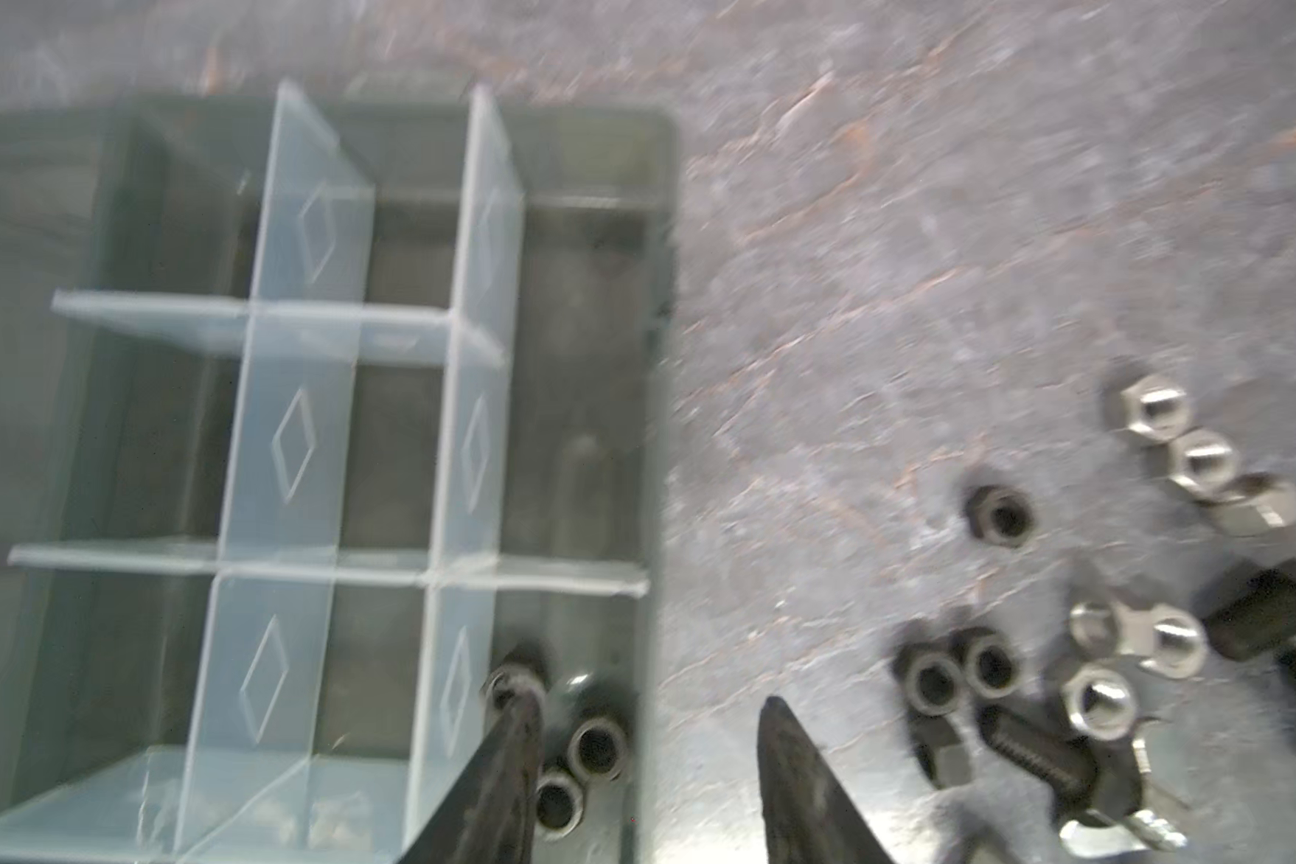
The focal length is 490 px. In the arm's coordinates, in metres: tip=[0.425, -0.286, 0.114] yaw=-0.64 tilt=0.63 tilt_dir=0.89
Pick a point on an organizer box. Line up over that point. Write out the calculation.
Organizer box: at (600, 160)
Where the gripper would land: (639, 621)
Gap right in the picture ≈ -0.015 m
Gap up in the picture ≈ 0.159 m
Picture right, in the arm's axes = (cos(yaw), sin(yaw)) = (cos(-0.64), sin(-0.64)) = (0.802, -0.597)
Picture up, in the arm's axes = (-sin(yaw), cos(yaw)) = (0.597, 0.802)
Move = gap right × picture right + gap up × picture up = -0.015 × (0.802, -0.597) + 0.159 × (0.597, 0.802) = (0.083, 0.136) m
New position = tip + move = (0.425, -0.286) + (0.083, 0.136) = (0.508, -0.150) m
Length of the move = √(0.083² + 0.136²) = 0.159 m
Lined up already (within 0.02 m)? 0.159 ≥ 0.02, so no
